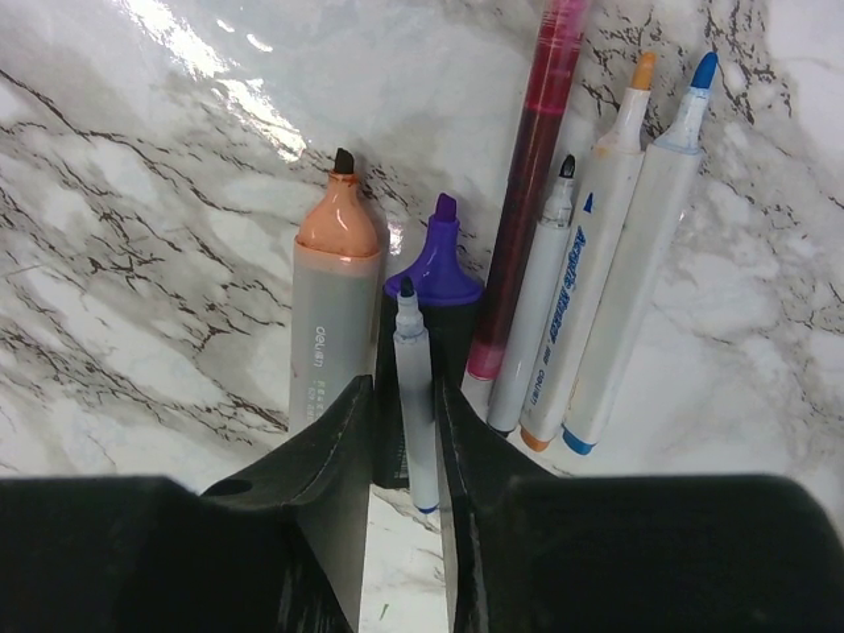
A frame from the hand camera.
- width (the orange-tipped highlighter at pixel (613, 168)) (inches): 0.4
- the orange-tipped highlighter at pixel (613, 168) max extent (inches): 4.3
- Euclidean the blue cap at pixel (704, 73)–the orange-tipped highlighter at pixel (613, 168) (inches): 1.0
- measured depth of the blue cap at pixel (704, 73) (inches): 4.3
